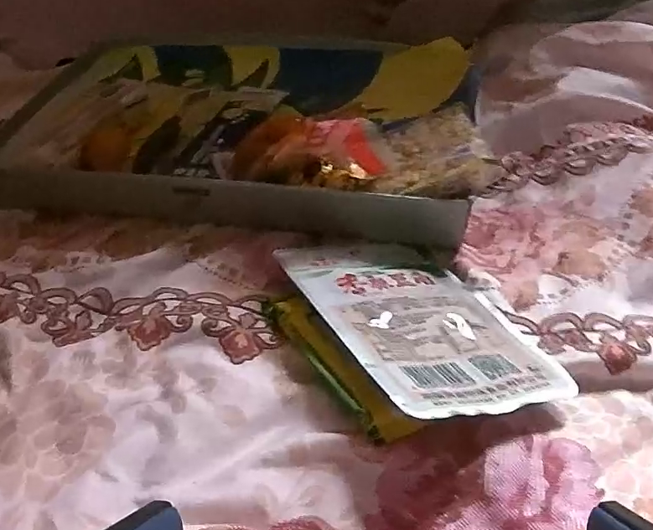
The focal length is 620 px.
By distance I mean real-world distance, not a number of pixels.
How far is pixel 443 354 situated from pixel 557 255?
13.6 centimetres

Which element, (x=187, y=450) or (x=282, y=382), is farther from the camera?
(x=282, y=382)

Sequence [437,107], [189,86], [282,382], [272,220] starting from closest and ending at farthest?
1. [282,382]
2. [272,220]
3. [437,107]
4. [189,86]

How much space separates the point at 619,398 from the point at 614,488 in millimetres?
58

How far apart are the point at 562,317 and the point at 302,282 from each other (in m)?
0.14

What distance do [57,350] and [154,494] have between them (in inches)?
4.29

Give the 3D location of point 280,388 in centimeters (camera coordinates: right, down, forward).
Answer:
(-2.2, 5.8, 29.5)

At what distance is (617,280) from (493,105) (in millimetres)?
222

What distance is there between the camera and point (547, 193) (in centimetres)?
42.0

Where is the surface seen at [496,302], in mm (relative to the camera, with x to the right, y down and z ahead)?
(94, 20, 338)

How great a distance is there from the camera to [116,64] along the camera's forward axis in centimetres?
59.2

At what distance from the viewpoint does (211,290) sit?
1.156ft

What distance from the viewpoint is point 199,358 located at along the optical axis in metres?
0.31

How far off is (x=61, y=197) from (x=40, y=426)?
0.19 m

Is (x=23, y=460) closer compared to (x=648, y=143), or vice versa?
(x=23, y=460)

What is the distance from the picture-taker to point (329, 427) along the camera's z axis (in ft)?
0.90

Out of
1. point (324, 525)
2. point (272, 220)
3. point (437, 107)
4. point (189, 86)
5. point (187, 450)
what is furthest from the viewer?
point (189, 86)

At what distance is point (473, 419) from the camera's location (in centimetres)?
26.0

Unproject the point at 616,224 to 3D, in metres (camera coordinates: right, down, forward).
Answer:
(0.189, -0.031, 0.383)

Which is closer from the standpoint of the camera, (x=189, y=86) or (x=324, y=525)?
(x=324, y=525)

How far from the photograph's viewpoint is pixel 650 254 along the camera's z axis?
35.3cm

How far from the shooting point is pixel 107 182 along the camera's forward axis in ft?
1.27

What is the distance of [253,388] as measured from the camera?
294 millimetres
